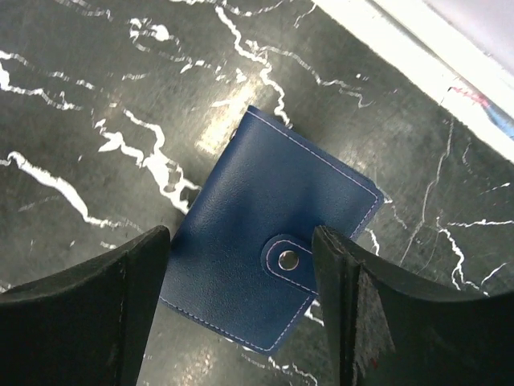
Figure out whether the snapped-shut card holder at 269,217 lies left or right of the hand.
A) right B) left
A
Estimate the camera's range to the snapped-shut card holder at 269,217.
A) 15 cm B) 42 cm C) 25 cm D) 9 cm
A
